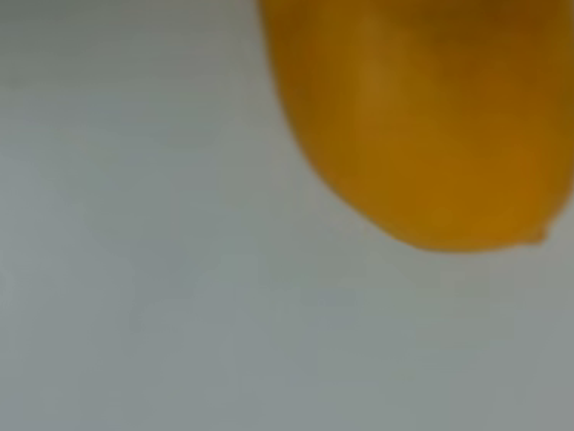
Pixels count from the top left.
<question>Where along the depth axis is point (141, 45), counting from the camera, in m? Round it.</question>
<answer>0.22</answer>
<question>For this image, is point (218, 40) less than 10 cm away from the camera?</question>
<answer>no</answer>
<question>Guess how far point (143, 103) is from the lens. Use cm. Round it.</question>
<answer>23</answer>
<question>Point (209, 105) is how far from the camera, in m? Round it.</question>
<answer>0.23</answer>
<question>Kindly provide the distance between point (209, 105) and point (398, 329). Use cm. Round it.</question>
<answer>8</answer>
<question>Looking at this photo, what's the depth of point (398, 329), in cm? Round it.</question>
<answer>26</answer>
